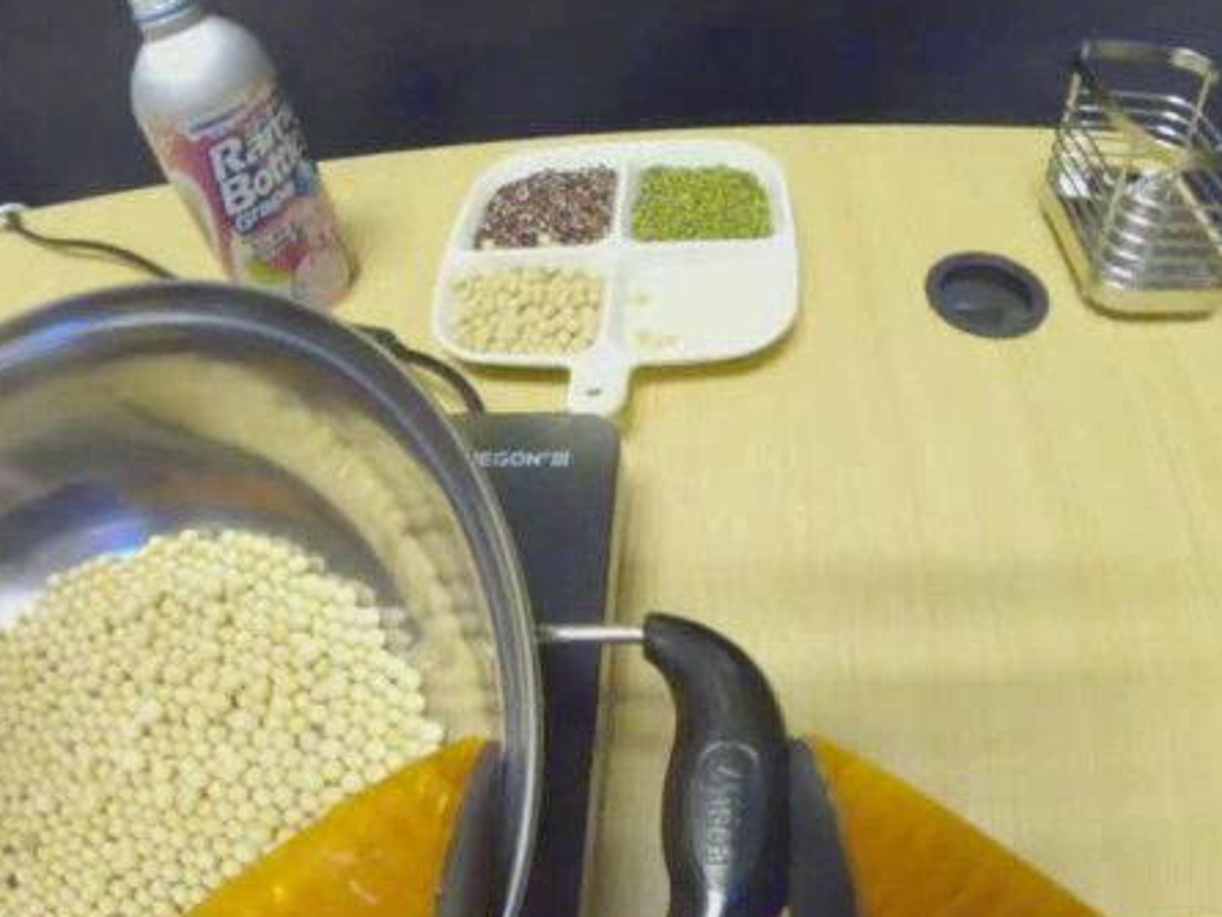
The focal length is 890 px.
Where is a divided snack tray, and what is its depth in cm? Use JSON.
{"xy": [696, 300], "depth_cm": 36.6}
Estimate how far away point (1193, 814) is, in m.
0.20
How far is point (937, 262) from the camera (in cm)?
37.7
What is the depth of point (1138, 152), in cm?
27.9
